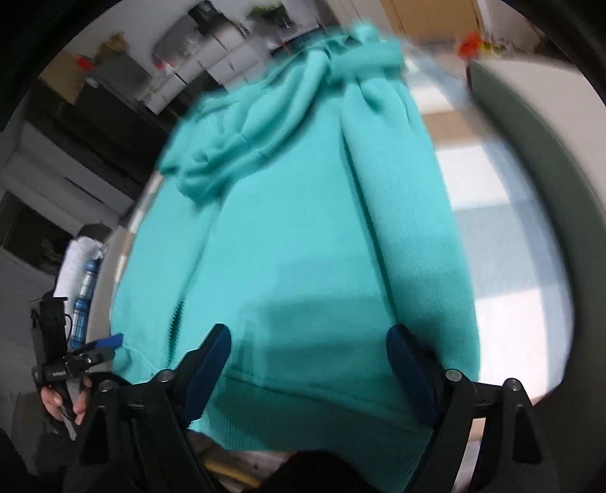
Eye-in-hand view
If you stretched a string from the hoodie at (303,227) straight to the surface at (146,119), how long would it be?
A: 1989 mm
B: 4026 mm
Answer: A: 1989 mm
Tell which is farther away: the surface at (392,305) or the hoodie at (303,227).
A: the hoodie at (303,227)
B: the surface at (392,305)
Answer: A: the hoodie at (303,227)
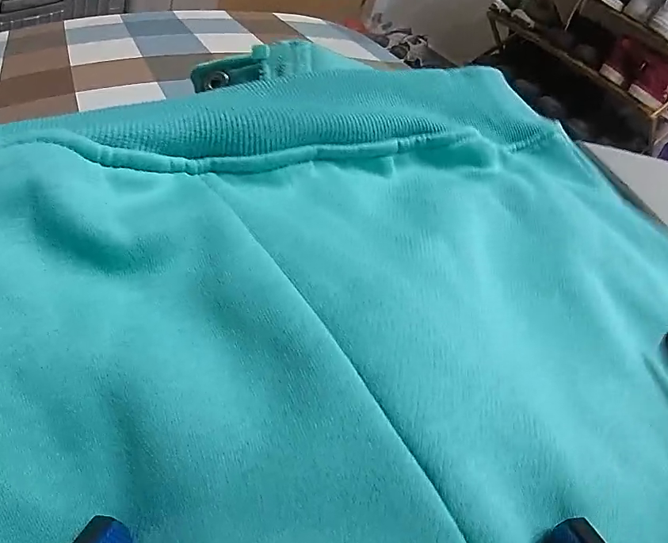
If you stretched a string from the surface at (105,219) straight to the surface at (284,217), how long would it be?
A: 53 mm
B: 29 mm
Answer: A: 53 mm
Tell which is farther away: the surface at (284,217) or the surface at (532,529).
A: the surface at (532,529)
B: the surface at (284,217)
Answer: B: the surface at (284,217)
